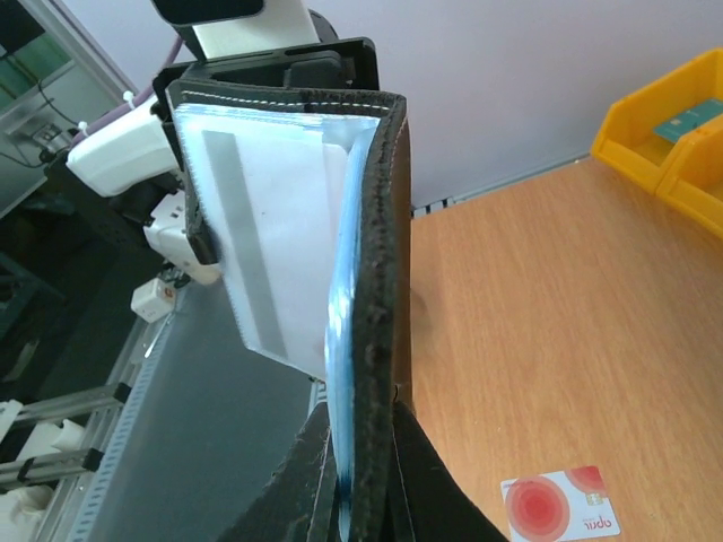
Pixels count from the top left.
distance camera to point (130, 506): 0.60 metres
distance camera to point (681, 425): 0.37 metres
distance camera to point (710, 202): 0.45 metres
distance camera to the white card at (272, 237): 0.14 metres
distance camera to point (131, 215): 0.47 metres
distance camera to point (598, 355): 0.45 metres
